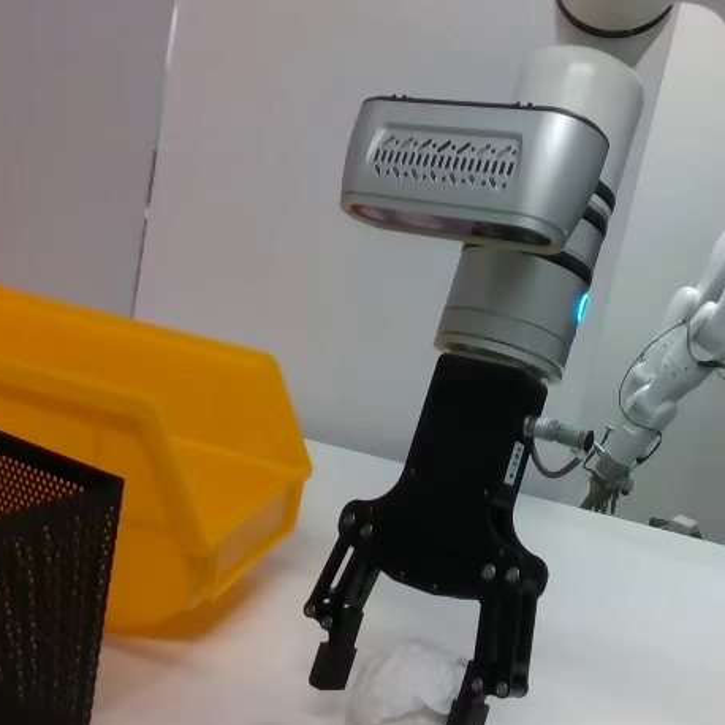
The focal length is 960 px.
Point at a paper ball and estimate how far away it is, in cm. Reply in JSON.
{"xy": [404, 690], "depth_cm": 37.3}
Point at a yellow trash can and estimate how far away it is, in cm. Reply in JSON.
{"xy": [144, 459], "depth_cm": 42.5}
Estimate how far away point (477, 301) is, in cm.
39.8
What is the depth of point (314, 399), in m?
0.861
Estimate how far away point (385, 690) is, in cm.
37.4
